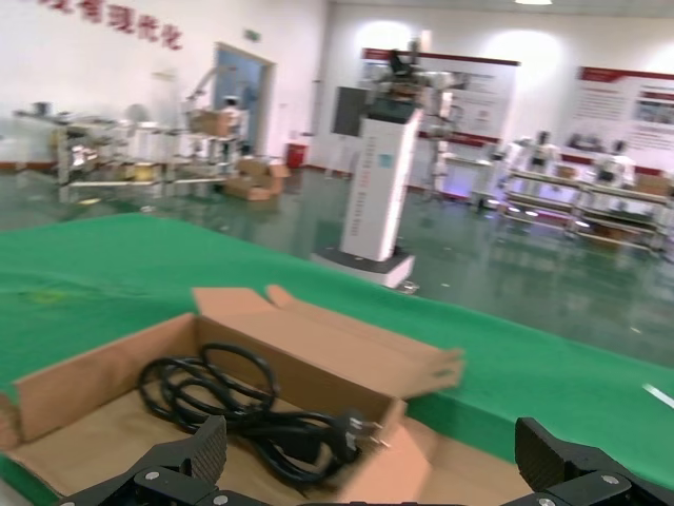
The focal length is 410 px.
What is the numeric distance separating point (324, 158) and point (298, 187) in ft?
4.17

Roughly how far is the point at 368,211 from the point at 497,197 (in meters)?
4.05

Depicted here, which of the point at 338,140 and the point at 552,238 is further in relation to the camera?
the point at 338,140

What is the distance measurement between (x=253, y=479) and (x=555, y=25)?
6781mm

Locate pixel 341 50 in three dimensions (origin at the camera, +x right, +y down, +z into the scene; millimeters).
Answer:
(39, -3280, 6558)

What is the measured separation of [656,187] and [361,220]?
4.77 meters

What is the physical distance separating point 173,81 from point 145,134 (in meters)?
0.80

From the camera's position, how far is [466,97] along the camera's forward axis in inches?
235.08

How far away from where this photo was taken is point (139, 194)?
4.49 metres

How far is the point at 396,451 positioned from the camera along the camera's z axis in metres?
0.31

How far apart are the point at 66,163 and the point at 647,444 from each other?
4.97 metres

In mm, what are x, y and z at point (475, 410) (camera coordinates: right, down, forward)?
(136, 155, 411)

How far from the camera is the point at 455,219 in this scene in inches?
211.29

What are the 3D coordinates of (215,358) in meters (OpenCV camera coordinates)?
(-0.134, 0.112, 0.445)

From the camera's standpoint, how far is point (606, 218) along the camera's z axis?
5323mm

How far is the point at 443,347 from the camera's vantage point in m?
0.57

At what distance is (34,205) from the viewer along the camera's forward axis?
3.62m

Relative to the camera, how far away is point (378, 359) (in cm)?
48.4

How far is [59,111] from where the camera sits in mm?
4151

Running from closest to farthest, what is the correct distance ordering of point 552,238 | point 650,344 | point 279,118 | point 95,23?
1. point 650,344
2. point 95,23
3. point 552,238
4. point 279,118

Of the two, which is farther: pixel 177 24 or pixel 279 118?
pixel 279 118

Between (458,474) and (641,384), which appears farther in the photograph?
(641,384)

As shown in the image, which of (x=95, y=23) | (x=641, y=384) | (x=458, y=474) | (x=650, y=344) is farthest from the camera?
(x=95, y=23)
